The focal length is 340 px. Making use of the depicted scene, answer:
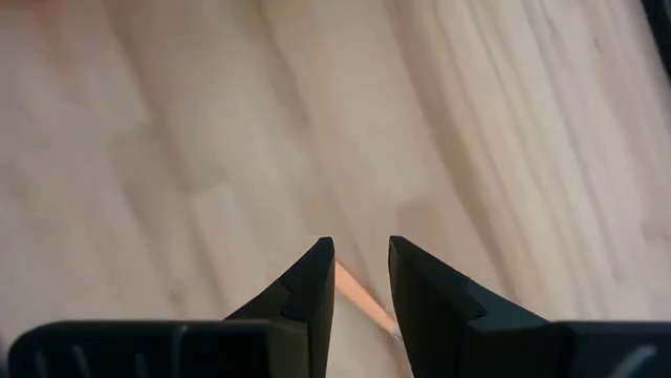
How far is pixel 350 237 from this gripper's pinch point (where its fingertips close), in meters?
0.227

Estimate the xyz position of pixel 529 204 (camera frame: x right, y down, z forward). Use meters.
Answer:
(0.207, 0.015, 0.354)

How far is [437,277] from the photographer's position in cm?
7.6

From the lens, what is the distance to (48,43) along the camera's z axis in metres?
0.311

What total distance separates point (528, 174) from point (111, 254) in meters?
0.420

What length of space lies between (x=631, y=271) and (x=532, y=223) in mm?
127

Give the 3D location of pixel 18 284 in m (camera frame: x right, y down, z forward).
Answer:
(-0.285, 0.085, 0.305)

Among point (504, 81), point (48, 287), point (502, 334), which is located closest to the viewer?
point (502, 334)

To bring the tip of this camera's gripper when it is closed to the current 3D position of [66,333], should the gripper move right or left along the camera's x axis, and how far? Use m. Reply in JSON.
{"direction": "left", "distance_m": 0.037}

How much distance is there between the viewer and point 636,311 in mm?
363

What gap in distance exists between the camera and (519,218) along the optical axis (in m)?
0.352

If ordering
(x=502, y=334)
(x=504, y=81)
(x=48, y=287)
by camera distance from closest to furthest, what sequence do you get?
(x=502, y=334) → (x=48, y=287) → (x=504, y=81)

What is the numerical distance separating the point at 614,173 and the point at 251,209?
0.388 metres

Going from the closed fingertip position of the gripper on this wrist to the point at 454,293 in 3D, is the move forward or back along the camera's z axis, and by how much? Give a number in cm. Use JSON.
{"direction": "back", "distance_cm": 4.0}

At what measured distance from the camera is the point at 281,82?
0.331 metres

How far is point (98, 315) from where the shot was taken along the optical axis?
31.1 cm

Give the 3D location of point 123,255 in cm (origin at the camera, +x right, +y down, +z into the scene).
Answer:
(-19.5, 6.1, 31.4)

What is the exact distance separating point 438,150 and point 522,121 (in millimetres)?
98

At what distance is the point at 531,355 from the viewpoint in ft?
0.145

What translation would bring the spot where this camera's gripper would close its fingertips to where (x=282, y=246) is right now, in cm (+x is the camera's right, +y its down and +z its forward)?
(-5.9, 3.5, 21.9)

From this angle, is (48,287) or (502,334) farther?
(48,287)

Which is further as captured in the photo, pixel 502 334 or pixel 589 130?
pixel 589 130

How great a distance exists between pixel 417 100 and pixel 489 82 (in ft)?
0.262

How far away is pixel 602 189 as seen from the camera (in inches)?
14.26

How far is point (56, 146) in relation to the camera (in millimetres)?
310

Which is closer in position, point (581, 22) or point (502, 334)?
point (502, 334)
